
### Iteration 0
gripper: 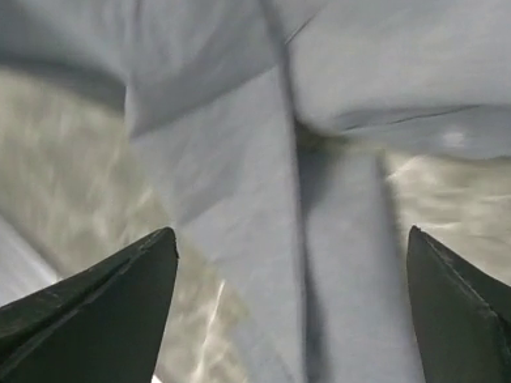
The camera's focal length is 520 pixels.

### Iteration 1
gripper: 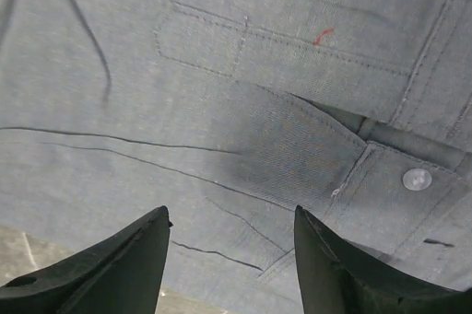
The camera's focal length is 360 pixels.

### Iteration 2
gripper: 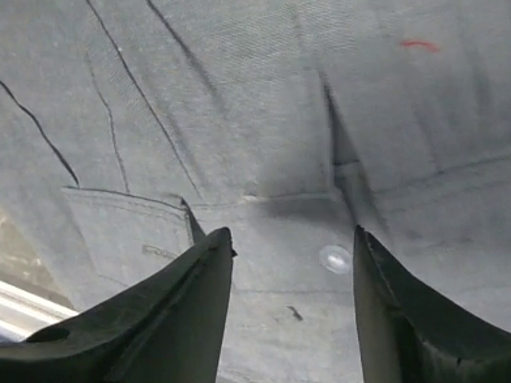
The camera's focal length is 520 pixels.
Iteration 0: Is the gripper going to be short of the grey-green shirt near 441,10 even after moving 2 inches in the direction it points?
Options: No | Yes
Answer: Yes
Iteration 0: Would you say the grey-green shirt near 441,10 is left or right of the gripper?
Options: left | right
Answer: right
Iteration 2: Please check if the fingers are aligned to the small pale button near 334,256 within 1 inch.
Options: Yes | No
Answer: No
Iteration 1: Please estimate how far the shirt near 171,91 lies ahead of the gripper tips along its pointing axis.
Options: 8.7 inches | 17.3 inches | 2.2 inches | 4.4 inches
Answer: 2.2 inches
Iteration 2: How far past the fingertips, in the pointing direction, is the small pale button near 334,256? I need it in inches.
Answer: 0.8 inches
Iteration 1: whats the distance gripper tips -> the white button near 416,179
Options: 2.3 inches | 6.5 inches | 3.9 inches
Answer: 3.9 inches
